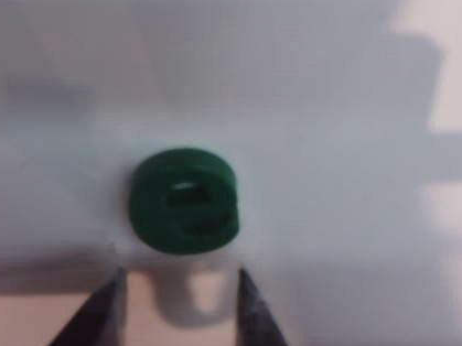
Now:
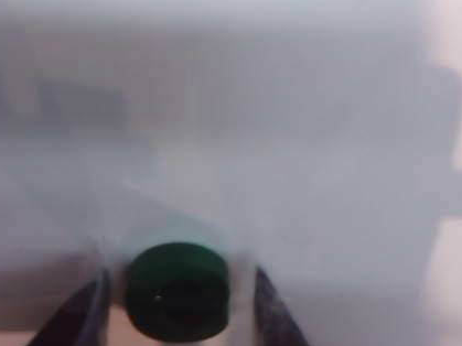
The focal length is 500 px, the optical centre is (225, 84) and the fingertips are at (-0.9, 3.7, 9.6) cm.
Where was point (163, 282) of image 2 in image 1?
[167, 186]
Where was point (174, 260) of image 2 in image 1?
[177, 164]
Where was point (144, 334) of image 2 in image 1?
[151, 249]
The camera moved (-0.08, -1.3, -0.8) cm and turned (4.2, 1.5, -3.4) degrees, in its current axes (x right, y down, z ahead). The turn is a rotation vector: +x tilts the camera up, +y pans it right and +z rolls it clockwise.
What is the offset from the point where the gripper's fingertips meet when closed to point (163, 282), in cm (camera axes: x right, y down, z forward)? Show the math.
Match in image 1: (167, 186)
Lens distortion: small
Without the rotation = (167, 186) rotated by (-4.2, -1.5, 3.4) degrees = (145, 221)
Disparity in y = 221 - 282 = -61 px
Pixels from centre = 221 - 84 = 137 px
Depth = (focal length × move down - pixels from centre × move ahead) / disparity = (500 × (-1.3) - 137 × (-0.8)) / (-61) = (-650 - (-109.6)) / (-61) = -540.4 / (-61) = 8.9 cm
Right of the camera = (x - centre x) × depth / focal length = (163 - 225) × 8.9 / 500 = -1.1 cm
Down from the camera = (y - centre y) × depth / focal length = (282 - 84) × 8.9 / 500 = 3.5 cm
Offset = (right, down, depth) - fingertips = (-1.1, 3.5, 8.9) - (-0.9, 3.7, 9.6) = (-0.2, -0.2, -0.7) cm
Between the fingers? yes
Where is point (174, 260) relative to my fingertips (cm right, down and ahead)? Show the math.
Match in image 1: (177, 164)
Lens distortion: small
Without the rotation = (177, 164) rotated by (-4.2, -1.5, 3.4) degrees = (157, 199)
Disparity in y = 199 - 260 = -61 px
Pixels from centre = 199 - 84 = 115 px
Depth = (focal length × move down - pixels from centre × move ahead) / disparity = (500 × (-1.3) - 115 × (-0.8)) / (-61) = (-650 - (-92)) / (-61) = -558 / (-61) = 9.1 cm
Right of the camera = (x - centre x) × depth / focal length = (174 - 225) × 9.1 / 500 = -0.9 cm
Down from the camera = (y - centre y) × depth / focal length = (260 - 84) × 9.1 / 500 = 3.2 cm
Offset = (right, down, depth) - fingertips = (-0.9, 3.2, 9.1) - (-0.9, 3.7, 9.6) = (0.0, -0.5, -0.5) cm
Between the fingers? yes
